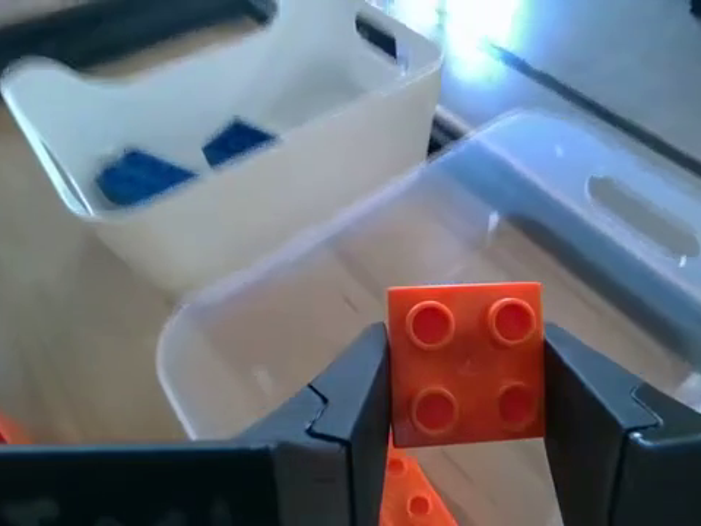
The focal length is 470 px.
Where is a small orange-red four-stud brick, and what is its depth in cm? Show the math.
Position in the image: (466, 364)
Edges: (463, 283), (470, 443)
Size in the image = sqrt((470 - 463)**2 + (443 - 283)**2) = 160 px
Actual size ~ 3.1 cm
Depth = focal length * actual size / size in the image = 470 * 3.1 / 160 = 9.1 cm
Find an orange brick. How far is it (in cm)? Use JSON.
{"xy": [414, 494], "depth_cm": 17.5}
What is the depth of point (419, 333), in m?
0.09
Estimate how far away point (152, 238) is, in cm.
20.3
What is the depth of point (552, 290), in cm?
26.0
